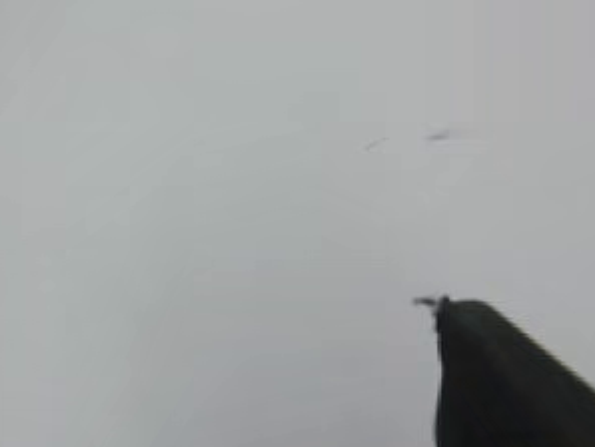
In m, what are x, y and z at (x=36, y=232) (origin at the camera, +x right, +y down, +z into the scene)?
(-0.099, 0.004, 0.365)

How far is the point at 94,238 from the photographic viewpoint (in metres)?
0.37

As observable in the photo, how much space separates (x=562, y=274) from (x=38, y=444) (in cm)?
19.7

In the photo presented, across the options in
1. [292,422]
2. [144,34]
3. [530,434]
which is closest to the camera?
[530,434]

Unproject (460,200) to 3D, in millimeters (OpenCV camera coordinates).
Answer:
(62, -9, 387)

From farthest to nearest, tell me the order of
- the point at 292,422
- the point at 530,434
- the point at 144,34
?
the point at 144,34
the point at 292,422
the point at 530,434

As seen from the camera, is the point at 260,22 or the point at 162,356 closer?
the point at 162,356

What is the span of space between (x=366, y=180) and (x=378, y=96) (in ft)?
0.14

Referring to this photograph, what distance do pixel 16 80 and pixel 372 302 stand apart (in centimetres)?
17.3

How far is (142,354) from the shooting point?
13.57 inches

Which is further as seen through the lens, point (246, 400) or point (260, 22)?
point (260, 22)

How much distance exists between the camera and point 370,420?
34.0 cm

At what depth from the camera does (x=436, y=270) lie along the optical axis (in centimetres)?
37.1

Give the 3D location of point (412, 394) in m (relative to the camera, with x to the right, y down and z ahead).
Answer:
(0.039, 0.058, 0.346)

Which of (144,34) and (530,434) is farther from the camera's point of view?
(144,34)

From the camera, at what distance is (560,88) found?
417 mm

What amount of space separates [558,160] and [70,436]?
0.21 meters

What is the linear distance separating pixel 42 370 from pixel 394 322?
12.6cm

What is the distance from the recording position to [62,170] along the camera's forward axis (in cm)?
38.0

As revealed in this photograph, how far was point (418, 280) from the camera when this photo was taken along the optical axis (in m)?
0.37

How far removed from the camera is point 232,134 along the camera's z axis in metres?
0.39

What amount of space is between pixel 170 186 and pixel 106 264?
1.62 inches

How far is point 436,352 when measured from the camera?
354 millimetres
